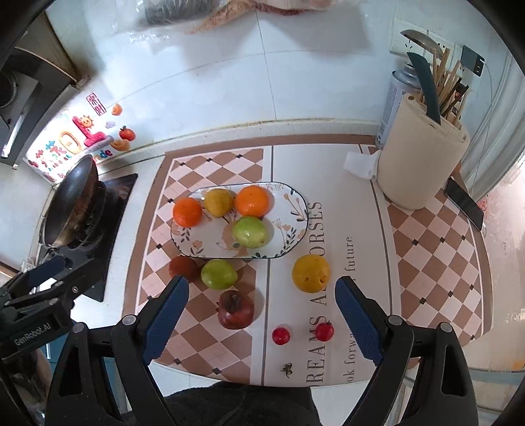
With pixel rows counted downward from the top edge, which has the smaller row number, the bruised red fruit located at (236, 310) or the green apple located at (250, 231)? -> The green apple
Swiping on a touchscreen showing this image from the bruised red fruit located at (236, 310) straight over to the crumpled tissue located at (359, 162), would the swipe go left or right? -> Right
